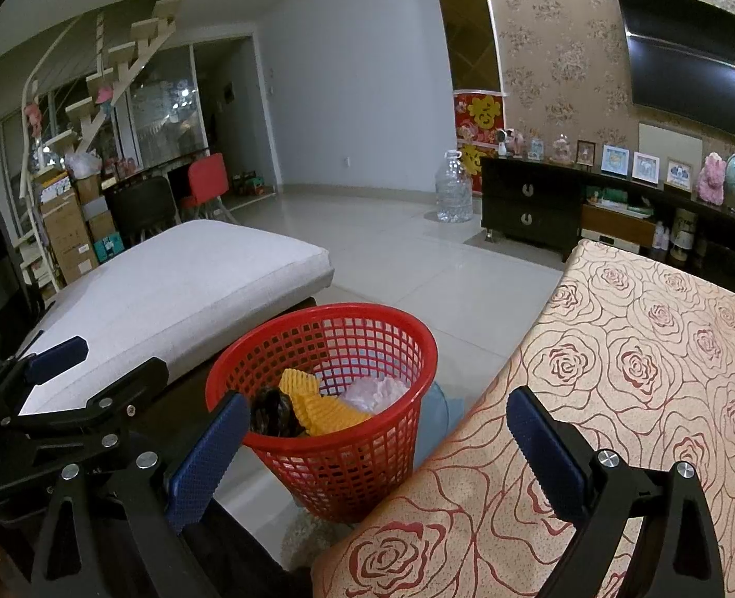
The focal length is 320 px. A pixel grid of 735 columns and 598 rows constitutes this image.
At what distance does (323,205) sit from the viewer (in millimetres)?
2635

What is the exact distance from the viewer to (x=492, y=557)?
0.518 feet

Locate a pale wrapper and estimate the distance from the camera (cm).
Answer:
[376, 392], 32.8 cm

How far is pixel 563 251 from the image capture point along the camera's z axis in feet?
4.157

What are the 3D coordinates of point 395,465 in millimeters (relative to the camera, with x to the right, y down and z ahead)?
(23, 144, 251)

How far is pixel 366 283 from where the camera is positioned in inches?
54.01

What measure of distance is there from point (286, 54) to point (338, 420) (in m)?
3.509

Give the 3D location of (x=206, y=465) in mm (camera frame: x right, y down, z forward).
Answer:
(-46, 47, 74)

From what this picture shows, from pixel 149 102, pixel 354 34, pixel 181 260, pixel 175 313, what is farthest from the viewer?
pixel 149 102

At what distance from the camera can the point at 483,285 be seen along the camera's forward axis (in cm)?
121.7

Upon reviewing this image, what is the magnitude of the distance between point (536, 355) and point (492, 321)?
0.740m

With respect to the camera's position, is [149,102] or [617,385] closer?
[617,385]

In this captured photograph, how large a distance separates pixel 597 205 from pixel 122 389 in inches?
60.34

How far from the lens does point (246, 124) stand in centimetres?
352.2

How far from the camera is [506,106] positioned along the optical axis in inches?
58.54

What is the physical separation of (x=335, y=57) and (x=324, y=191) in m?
1.348

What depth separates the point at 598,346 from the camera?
31.2 cm

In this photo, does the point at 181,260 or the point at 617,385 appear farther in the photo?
the point at 181,260

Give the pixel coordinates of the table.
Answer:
(667, 379)
